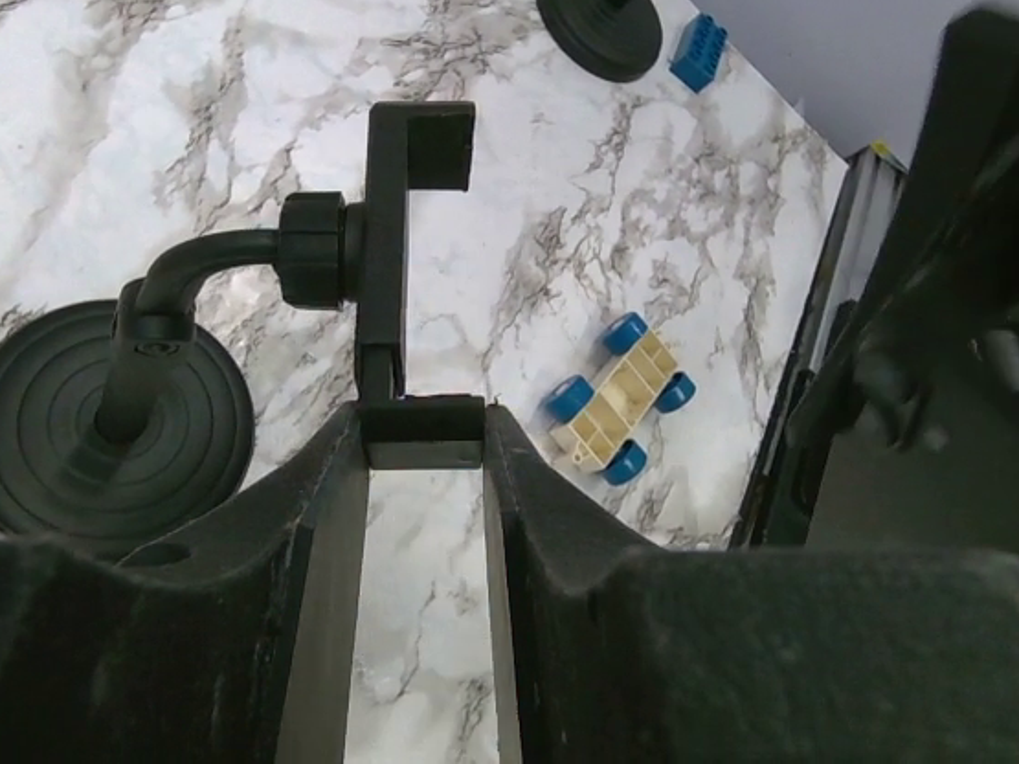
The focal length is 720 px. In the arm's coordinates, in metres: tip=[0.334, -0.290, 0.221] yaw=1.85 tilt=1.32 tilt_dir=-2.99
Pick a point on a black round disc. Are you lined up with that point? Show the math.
Black round disc: pixel (43, 474)
Spot straight below the gripper: (233, 541)
Gap right in the picture ≈ -0.077 m
Gap up in the picture ≈ 0.018 m
Picture right, in the arm's axes = (cos(yaw), sin(yaw)) = (cos(1.85), sin(1.85)) = (-0.276, 0.961)
Picture up, in the arm's axes = (-sin(yaw), cos(yaw)) = (-0.961, -0.276)
Move = gap right * picture right + gap up * picture up = -0.077 * (-0.276, 0.961) + 0.018 * (-0.961, -0.276) = (0.004, -0.079) m
Goal = tip + move = (0.334, -0.290) + (0.004, -0.079) = (0.338, -0.369) m
Length of the move = sqrt(0.004^2 + (-0.079)^2) = 0.079 m
Lined up (within 0.02 m)? 0.079 >= 0.02, so no
